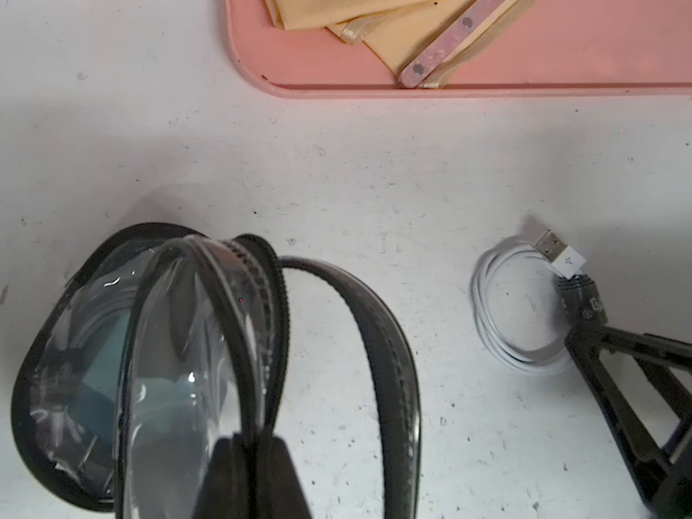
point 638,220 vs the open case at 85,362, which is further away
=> point 638,220
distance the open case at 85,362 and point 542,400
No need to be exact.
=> 23cm
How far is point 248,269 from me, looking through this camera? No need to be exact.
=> 11cm
